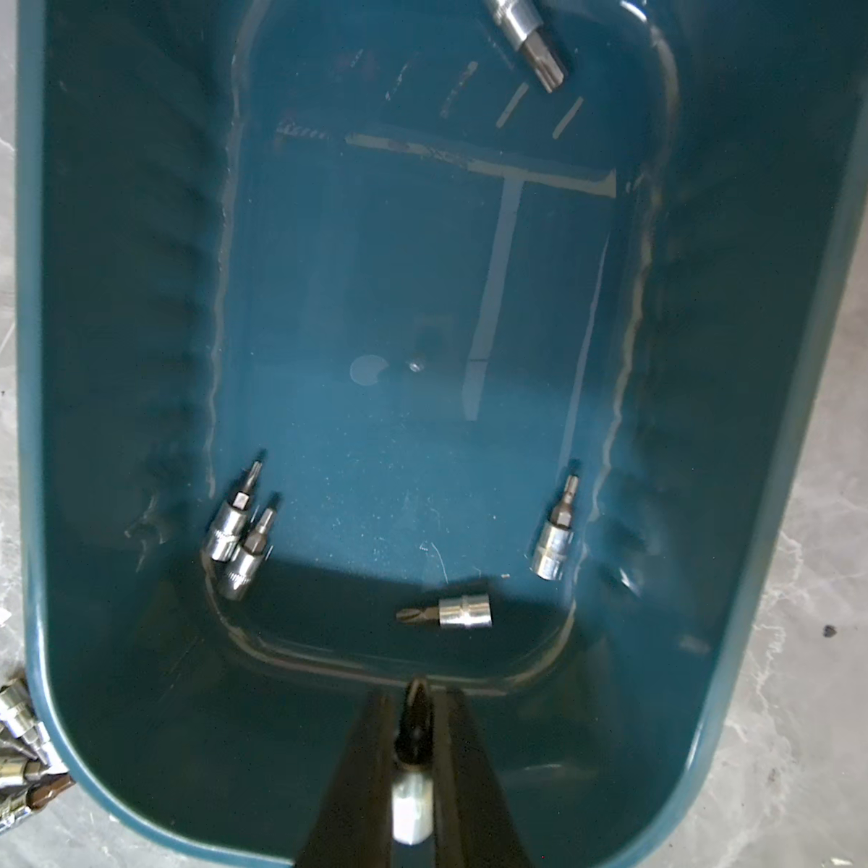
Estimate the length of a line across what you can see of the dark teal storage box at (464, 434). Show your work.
True size ~ 16.8 cm
Endpoints: (19, 434), (802, 434)
Size in pixels = 802 - 19 = 783 px
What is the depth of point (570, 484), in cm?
16.7
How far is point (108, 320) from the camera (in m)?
0.13
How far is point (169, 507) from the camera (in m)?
0.17
